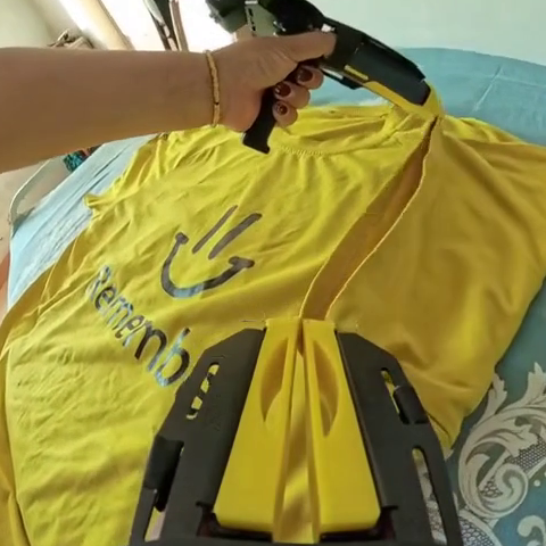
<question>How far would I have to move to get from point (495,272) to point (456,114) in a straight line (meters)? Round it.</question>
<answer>I get 0.33 m.</answer>
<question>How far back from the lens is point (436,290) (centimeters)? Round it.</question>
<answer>Close to 23 cm.</answer>
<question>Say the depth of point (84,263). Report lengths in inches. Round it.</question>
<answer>Close to 22 in.</answer>
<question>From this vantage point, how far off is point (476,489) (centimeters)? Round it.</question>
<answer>14 cm.</answer>
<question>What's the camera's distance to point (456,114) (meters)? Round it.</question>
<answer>0.42 m, roughly.</answer>
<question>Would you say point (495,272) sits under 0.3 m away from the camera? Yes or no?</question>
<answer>yes</answer>
